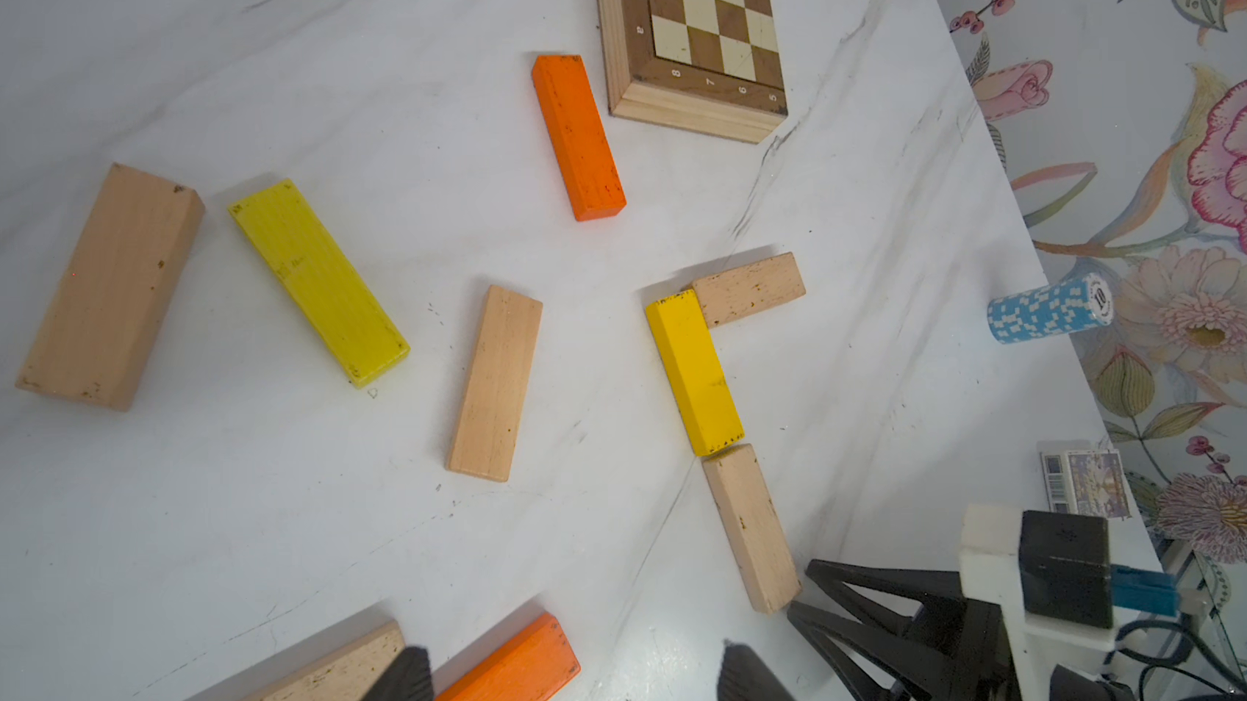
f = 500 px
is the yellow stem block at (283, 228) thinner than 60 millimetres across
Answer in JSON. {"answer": true}
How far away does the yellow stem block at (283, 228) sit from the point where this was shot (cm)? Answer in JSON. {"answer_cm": 21.6}
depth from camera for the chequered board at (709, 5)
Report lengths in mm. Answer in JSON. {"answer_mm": 317}
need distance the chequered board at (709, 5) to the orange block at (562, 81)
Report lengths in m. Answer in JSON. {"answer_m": 0.119}
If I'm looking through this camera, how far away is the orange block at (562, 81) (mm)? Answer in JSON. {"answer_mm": 283}
